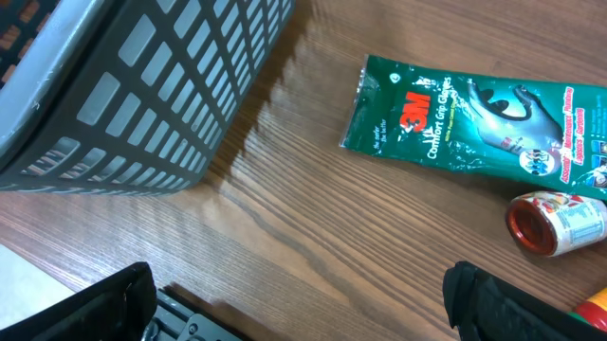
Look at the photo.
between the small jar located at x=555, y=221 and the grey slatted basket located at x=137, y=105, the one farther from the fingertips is the small jar.
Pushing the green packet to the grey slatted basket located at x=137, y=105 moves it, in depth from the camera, closer
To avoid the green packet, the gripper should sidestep left.
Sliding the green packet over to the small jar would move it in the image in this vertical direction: down.
